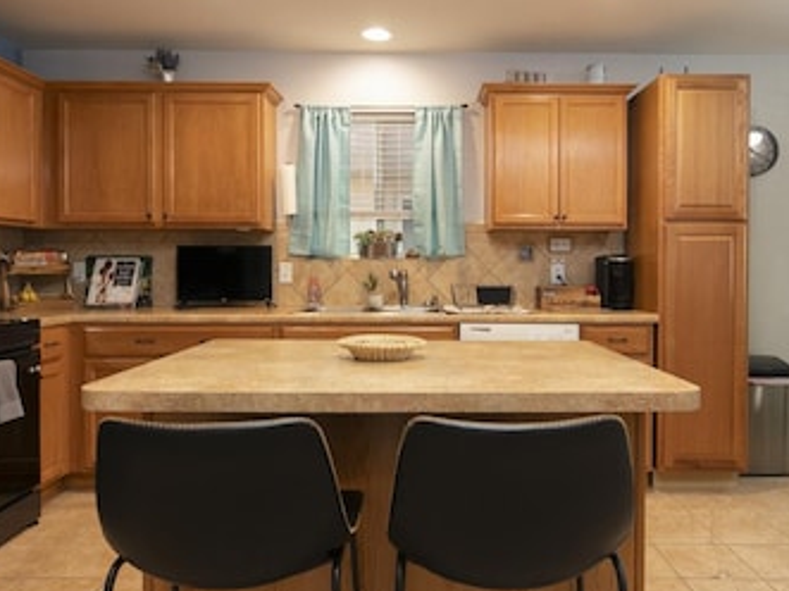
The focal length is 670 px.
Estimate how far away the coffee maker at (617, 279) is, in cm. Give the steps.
Opposite edges: (614, 254), (614, 310)
Physical size ≈ 34.6 cm
Size in the image = 310 − 254 = 56 px
Distance from the camera = focal length × physical size / size in the image = 670 × 34.6 / 56 = 414.0 cm
